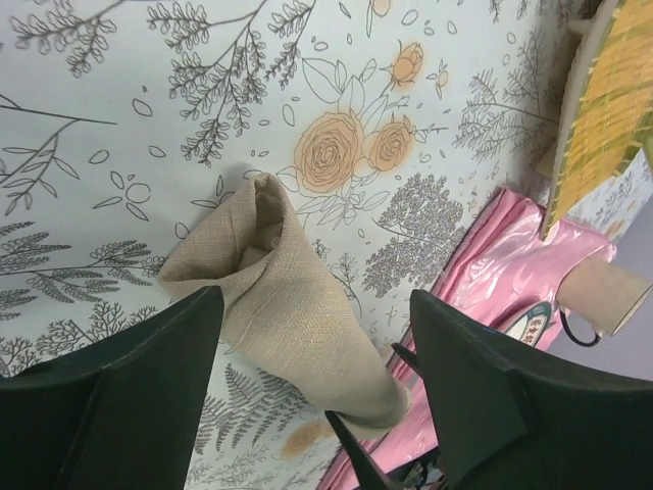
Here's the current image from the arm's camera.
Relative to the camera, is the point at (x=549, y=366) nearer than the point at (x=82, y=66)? Yes.
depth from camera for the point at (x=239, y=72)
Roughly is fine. 14 cm.
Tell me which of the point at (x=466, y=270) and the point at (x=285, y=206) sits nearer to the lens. The point at (x=285, y=206).
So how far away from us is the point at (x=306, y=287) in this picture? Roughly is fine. 17 cm.
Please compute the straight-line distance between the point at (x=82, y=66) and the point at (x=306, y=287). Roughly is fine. 11 cm.
